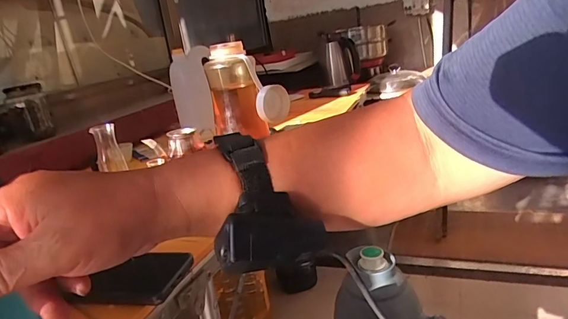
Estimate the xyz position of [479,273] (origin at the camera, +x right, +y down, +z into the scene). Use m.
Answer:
(0.581, 0.340, 1.187)

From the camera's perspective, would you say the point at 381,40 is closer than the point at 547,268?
No

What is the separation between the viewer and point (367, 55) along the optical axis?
160.0 cm

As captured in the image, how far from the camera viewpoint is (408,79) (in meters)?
1.478

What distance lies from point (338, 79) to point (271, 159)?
1.303 meters

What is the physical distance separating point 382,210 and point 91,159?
2.665ft

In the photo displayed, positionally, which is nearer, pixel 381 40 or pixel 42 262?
pixel 42 262

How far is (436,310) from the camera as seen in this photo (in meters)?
1.151

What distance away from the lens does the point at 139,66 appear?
6.839ft

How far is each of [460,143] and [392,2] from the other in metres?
1.626

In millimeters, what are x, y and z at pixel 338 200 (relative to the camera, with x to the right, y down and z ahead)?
(40, 30, 293)

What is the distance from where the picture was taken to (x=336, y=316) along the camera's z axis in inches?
27.35

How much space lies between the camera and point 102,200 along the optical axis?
23.6 cm

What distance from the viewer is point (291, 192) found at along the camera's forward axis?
0.280 metres

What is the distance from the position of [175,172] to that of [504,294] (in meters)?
1.165

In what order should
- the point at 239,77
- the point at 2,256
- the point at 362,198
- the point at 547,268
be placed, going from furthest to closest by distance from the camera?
the point at 547,268 > the point at 239,77 > the point at 362,198 > the point at 2,256

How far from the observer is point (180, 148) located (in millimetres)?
794

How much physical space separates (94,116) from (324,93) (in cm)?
72.5

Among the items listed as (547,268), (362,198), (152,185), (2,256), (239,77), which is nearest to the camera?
(2,256)

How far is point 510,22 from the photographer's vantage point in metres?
0.241

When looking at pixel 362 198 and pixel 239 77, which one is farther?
pixel 239 77

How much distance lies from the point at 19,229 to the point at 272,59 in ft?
4.958

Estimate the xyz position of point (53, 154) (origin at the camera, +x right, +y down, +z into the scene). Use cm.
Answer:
(-50.4, -1.1, 87.2)
